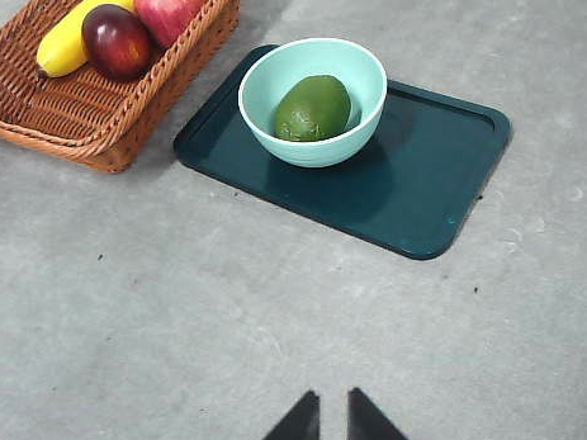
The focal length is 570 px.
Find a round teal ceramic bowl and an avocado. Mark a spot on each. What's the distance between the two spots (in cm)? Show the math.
Round teal ceramic bowl: at (285, 65), depth: about 49.0 cm
Avocado: at (313, 112), depth: about 45.8 cm
Gap in the image plane: about 5.5 cm
Depth gap = 49.0 - 45.8 = 3.2 cm
Distance = sqrt(gap in the image plane^2 + depth gap^2) = sqrt(5.5^2 + 3.2^2) = 6.4 cm
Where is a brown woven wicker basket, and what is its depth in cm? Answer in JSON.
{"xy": [85, 118], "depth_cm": 54.6}
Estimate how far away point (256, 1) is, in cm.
62.5
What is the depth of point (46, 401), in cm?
41.0
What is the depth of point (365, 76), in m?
0.478
